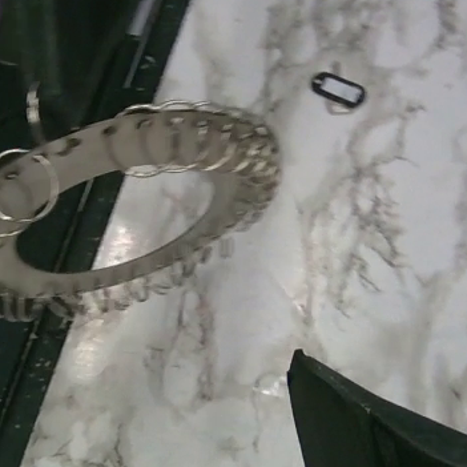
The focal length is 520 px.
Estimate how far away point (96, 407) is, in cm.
38.6
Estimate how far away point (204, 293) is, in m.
0.405
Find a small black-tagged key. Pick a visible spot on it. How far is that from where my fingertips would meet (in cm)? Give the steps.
Where the fingertips would meet: pixel (139, 371), depth ≈ 14.9 cm
Small black-tagged key: pixel (326, 85), depth ≈ 44.7 cm
Ahead = object depth − fingertip depth = 44.7 − 14.9 = 29.8 cm
Right of the fingertips ≈ 14.9 cm
Down from the fingertips ≈ -20.6 cm
Distance = √(ahead² + right² + down²) = √(29.8² + 14.9² + (-20.6)²) = 39.2 cm
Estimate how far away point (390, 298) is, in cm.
39.6
